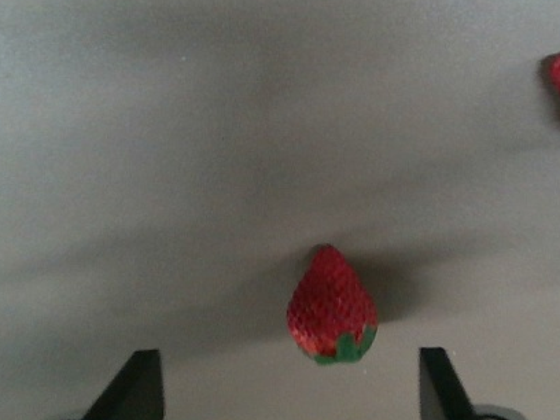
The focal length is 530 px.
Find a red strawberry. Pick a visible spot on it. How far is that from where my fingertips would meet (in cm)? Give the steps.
Where the fingertips would meet: at (291, 367), depth ≈ 16.4 cm
Red strawberry: at (330, 315), depth ≈ 17.6 cm
Ahead = object depth - fingertip depth = 17.6 - 16.4 = 1.2 cm
Right of the fingertips ≈ 1.2 cm
Down from the fingertips ≈ -1.3 cm
Straight-line distance = √(ahead² + right² + down²) = √(1.2² + 1.2² + (-1.3)²) = 2.1 cm
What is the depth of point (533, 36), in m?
0.167
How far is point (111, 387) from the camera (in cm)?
13.0
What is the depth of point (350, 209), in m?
0.190
